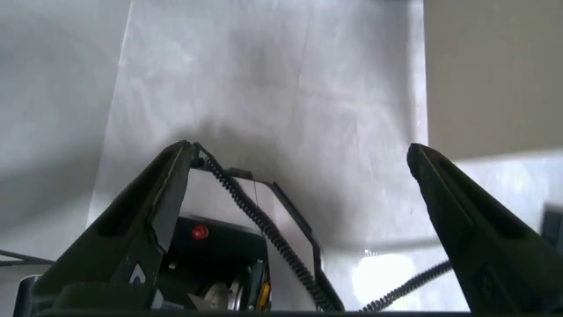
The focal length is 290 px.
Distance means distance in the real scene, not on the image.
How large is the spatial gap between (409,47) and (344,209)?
44.5 centimetres

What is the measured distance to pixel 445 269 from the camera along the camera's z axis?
675mm

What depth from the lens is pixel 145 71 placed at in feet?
2.833

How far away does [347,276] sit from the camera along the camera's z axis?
718 millimetres

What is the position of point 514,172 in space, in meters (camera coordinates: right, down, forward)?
(0.547, 0.034, 0.665)

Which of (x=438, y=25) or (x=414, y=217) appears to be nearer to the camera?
(x=438, y=25)

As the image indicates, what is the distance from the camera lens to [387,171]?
0.719 metres

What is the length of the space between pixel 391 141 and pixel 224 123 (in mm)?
446

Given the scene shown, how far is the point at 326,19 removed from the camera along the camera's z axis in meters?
0.776

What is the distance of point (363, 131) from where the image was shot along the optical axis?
29.00 inches

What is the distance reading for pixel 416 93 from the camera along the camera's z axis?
71.9 centimetres

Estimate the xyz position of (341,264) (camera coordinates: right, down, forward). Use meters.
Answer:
(0.156, 0.269, 0.722)

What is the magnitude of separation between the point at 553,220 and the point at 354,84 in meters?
0.537

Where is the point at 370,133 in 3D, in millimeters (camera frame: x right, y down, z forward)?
(232, -62, 733)

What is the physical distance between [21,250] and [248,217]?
62.7cm

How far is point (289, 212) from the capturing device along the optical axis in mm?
530

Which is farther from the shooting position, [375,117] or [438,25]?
[375,117]

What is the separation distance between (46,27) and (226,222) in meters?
0.619

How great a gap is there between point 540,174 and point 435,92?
380mm

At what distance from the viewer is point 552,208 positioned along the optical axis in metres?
0.644
